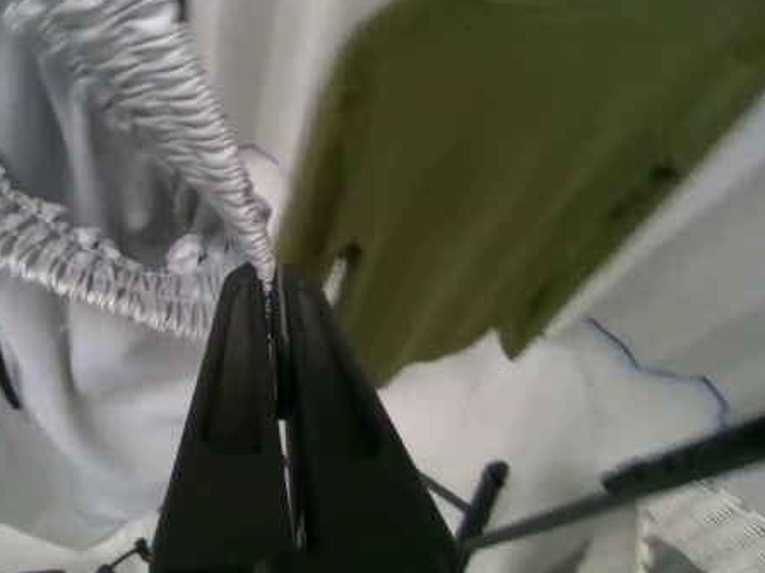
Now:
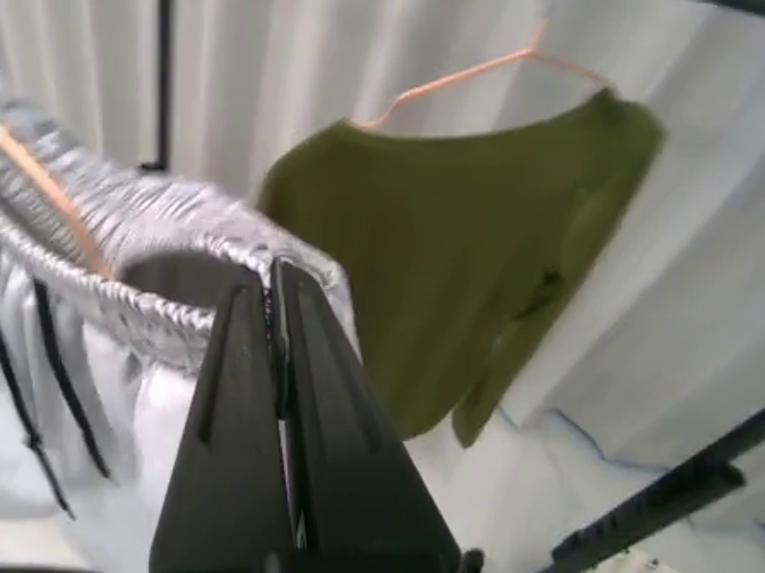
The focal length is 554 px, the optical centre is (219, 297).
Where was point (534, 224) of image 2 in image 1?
[661, 108]
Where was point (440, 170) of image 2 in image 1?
[569, 28]
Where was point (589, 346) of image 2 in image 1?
[647, 254]
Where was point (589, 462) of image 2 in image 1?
[623, 374]
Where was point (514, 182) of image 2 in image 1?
[656, 47]
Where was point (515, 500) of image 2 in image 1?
[545, 412]
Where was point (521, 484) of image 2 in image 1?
[551, 396]
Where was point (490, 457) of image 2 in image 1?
[520, 368]
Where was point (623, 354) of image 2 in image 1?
[681, 263]
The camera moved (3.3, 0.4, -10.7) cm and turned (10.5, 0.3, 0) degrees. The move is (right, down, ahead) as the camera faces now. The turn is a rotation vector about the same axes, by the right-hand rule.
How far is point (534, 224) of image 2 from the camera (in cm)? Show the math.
Match in image 1: (661, 108)
Lens distortion: too large to triangulate
Depth ≈ 59.6 cm
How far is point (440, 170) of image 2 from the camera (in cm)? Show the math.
Match in image 1: (569, 28)
Lens distortion: too large to triangulate
Depth ≈ 50.8 cm
